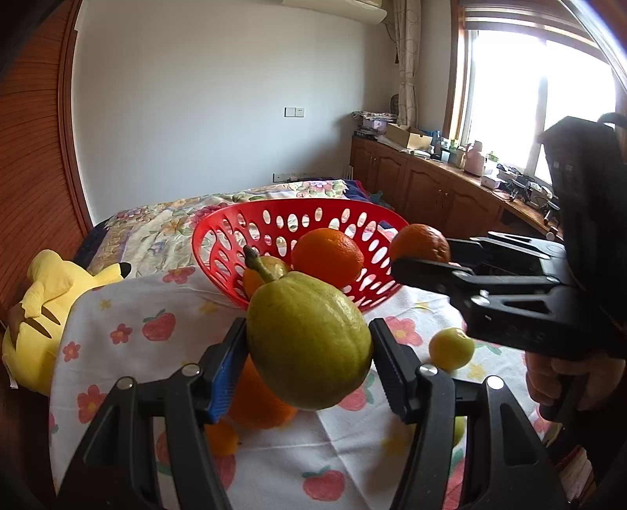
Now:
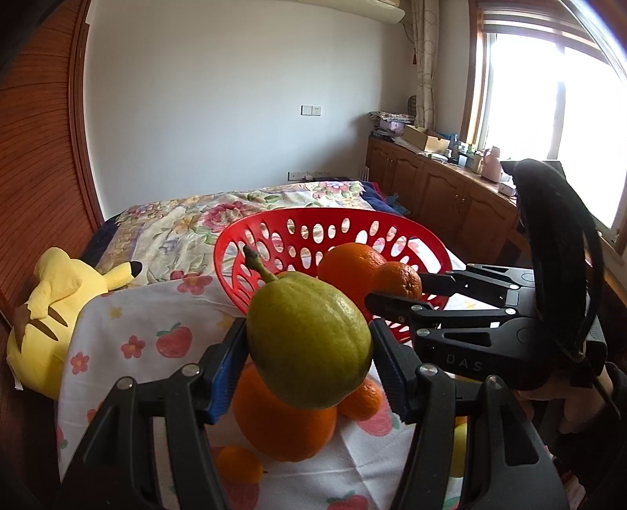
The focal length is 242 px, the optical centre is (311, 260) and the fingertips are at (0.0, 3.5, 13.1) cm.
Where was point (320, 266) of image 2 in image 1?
[294, 251]
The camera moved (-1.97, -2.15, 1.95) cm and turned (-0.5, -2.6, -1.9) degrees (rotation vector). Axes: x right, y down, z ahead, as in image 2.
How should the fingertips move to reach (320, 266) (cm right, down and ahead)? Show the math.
In image 1: (294, 251)
Lens distortion: small
With the camera's turn undone = (294, 251) rotated by (0.5, 2.6, 1.9) degrees = (305, 249)
Disparity in y = 249 - 266 = -17 px
Pixels from centre = 249 - 260 = -11 px
Depth = (focal length * move down - pixels from centre * move ahead) / disparity = (242 * (-2.15) - (-11) * 1.95) / (-17) = (-520.3 - (-21.45)) / (-17) = -498.85 / (-17) = 29.3 cm
Right of the camera = (x - centre x) * depth / focal length = (320 - 311) * 29.3 / 242 = 1.1 cm
Down from the camera = (y - centre y) * depth / focal length = (266 - 260) * 29.3 / 242 = 0.7 cm
From the fingertips = (right, down, depth) - fingertips = (1.1, 0.7, 29.3) - (0.0, 3.5, 13.1) = (1.1, -2.8, 16.2) cm
Would the fingertips close on that exact spot? no
